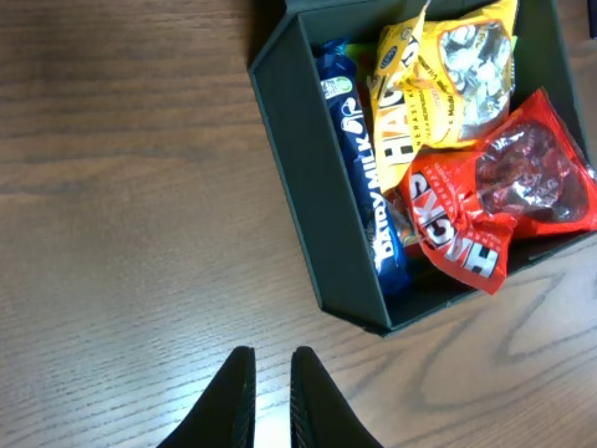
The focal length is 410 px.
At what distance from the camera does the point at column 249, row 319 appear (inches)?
Depth: 10.9in.
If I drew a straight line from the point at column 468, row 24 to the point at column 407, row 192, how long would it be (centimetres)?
11.7cm or so.
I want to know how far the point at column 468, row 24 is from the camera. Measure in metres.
Maybe 0.272m.
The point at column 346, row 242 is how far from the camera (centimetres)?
Looks like 23.7cm.
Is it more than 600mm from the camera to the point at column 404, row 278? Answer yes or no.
No
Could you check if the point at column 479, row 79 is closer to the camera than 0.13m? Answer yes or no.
No
